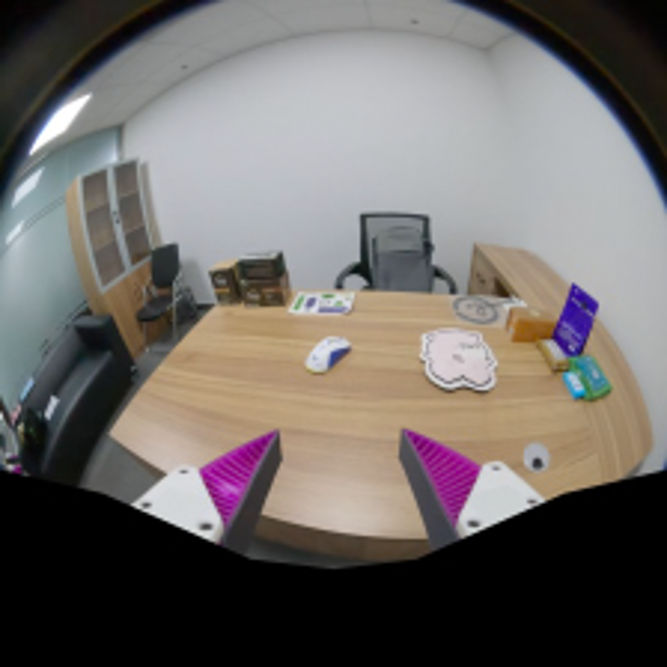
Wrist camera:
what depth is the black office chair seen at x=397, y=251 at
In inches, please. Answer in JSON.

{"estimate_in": 35.0}

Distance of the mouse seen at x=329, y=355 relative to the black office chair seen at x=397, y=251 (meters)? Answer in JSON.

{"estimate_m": 0.644}

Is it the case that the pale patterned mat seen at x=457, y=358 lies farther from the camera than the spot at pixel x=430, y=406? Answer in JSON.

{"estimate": true}

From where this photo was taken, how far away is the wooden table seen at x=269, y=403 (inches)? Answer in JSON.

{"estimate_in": 13.1}

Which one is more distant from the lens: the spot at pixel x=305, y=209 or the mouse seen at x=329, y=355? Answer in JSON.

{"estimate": "spot at pixel x=305, y=209"}

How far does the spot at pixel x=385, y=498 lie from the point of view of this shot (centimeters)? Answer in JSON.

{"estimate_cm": 21.3}

